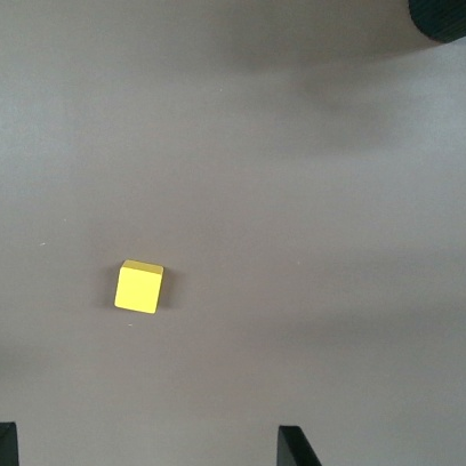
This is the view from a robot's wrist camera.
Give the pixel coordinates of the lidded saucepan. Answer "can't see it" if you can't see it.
can't see it
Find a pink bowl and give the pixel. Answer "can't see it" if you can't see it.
can't see it
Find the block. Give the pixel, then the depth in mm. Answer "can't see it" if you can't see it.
(138, 287), 523 mm
